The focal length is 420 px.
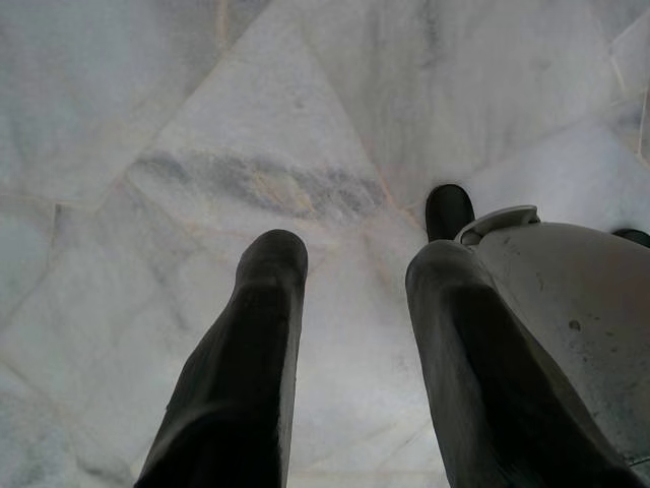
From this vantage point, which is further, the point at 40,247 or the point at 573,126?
the point at 40,247

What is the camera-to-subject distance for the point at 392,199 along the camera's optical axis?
0.626 meters

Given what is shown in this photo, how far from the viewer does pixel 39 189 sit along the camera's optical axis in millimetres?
665

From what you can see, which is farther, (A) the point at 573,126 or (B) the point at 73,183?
(B) the point at 73,183

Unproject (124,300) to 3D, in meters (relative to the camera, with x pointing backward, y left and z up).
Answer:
(-0.683, 0.339, -0.091)

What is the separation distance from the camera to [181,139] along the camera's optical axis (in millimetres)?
636

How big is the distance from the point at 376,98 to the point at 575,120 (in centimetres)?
29.1

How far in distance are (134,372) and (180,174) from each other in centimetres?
34.7

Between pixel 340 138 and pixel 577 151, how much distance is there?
0.348m

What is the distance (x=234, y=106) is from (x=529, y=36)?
0.441 meters

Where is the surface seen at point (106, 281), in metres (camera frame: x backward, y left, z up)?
(-0.680, 0.368, -0.058)

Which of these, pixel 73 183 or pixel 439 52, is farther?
pixel 73 183

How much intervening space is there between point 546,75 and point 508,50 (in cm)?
6.7

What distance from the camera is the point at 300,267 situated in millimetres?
99

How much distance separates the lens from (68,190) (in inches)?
26.04

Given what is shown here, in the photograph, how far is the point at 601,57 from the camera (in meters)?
0.583

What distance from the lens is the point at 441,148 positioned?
0.612m

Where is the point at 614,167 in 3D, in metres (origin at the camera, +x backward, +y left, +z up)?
(-0.601, -0.420, 0.116)

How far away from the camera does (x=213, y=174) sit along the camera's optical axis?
0.640 m

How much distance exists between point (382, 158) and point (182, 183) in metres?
0.313

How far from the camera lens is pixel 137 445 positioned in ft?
2.367
